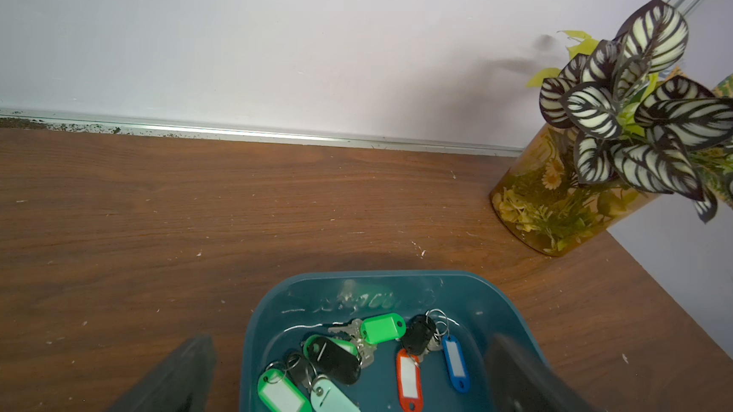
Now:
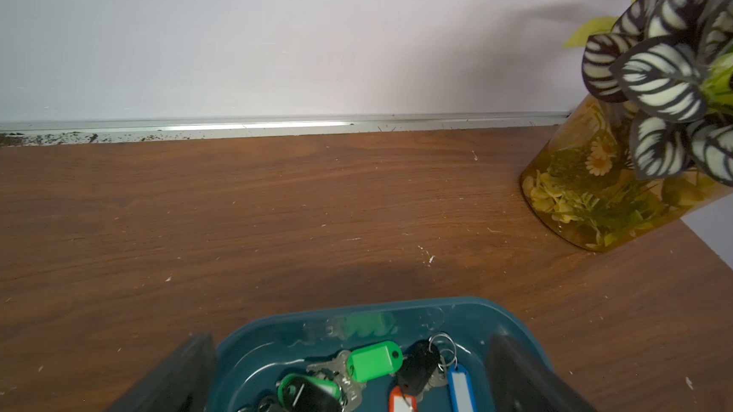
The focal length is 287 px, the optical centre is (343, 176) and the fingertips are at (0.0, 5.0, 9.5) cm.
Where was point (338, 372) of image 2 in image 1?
[353, 335]
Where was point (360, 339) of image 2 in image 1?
[370, 309]
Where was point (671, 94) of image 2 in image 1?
[599, 120]
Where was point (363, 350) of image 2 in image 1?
[373, 319]
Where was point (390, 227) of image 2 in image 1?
[387, 225]
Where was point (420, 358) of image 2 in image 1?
[419, 328]
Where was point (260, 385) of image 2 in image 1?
[286, 345]
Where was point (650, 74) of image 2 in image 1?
[585, 105]
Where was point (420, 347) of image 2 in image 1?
[419, 320]
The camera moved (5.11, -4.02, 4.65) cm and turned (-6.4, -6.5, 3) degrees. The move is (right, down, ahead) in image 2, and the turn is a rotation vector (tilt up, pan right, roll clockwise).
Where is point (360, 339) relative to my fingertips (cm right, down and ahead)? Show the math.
Same point in image 1: (370, 309)
Lens distortion: small
With the camera's turn undone = (370, 309) rotated by (6.4, 6.5, -3) degrees = (407, 271)
Shift in y = 271 − 339 = -68 px
Pixels from centre = 271 − 176 = 95 px
Depth = (focal length × move down − pixels from centre × move ahead) ÷ shift = (287 × (-4.02) − 95 × 4.65) ÷ (-68) = (-1153.74 − 441.75) ÷ (-68) = -1595.49 ÷ (-68) = 23.5 cm
Right of the camera ≈ 1.4 cm
Down from the camera ≈ 12.4 cm
From the fingertips = (right, down, depth) − fingertips = (1.4, 12.4, 23.5) − (0.0, 5.0, 9.5) = (1.4, 7.4, 14.0) cm
Between the fingers? no
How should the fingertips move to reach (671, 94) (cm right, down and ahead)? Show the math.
Same point in image 1: (599, 120)
Lens distortion: small
With the camera's turn undone = (599, 120) rotated by (6.4, 6.5, -3) degrees = (670, 60)
Shift in y = 60 − 94 = -34 px
Pixels from centre = 60 − 176 = -116 px
Depth = (focal length × move down − pixels from centre × move ahead) ÷ shift = (287 × (-4.02) − (-116) × 4.65) ÷ (-34) = (-1153.74 − (-539.4)) ÷ (-34) = -614.34 ÷ (-34) = 18.1 cm
Right of the camera = (x − centre x) × depth ÷ focal length = (671 − 343) × 18.1 ÷ 287 = 20.7 cm
Down from the camera = (y − centre y) × depth ÷ focal length = (94 − 176) × 18.1 ÷ 287 = -5.2 cm
From the fingertips = (right, down, depth) − fingertips = (20.7, -5.2, 18.1) − (0.0, 5.0, 9.5) = (20.7, -10.2, 8.6) cm
Between the fingers? no
